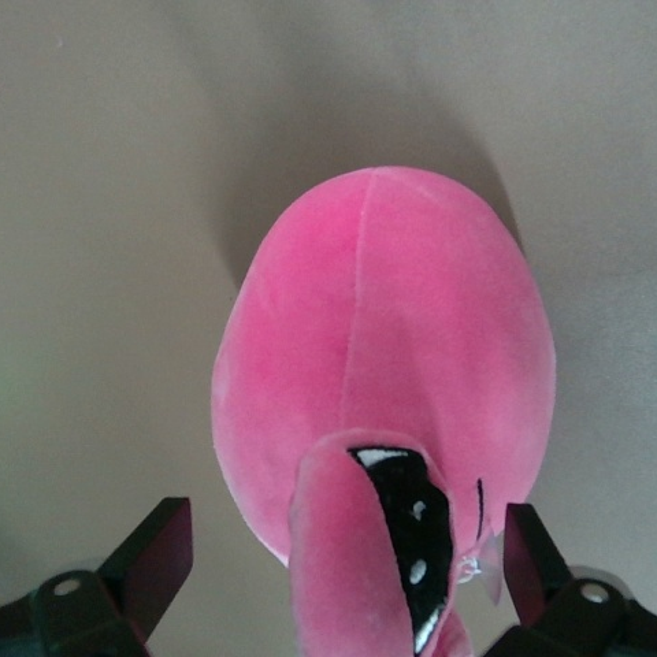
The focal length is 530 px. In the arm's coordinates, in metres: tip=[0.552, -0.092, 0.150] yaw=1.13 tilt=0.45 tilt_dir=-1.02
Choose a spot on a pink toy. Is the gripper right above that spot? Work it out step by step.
Pink toy: at (385, 366)
Spot straight below the gripper: (425, 341)
Error right in the image ≈ 0.009 m, after correcting for the viewing angle (in raw pixels, the point is left of the landing spot)
Error up in the image ≈ 0.055 m, after correcting for the viewing angle (in raw pixels, the point is below the landing spot)
Image right, in the arm's axes = (cos(yaw), sin(yaw)) = (cos(1.13), sin(1.13)) = (0.427, 0.904)
Image up, in the arm's axes = (-sin(yaw), cos(yaw)) = (-0.904, 0.427)
Move = error right · image right + error up · image up = 0.009 · (0.427, 0.904) + 0.055 · (-0.904, 0.427) = (-0.046, 0.032) m
Target = tip + move = (0.552, -0.092) + (-0.046, 0.032) = (0.506, -0.060) m
Distance to move = √((-0.046)² + 0.032²) = 0.056 m
Lined up (within 0.02 m)? 0.056 ≥ 0.02, so no
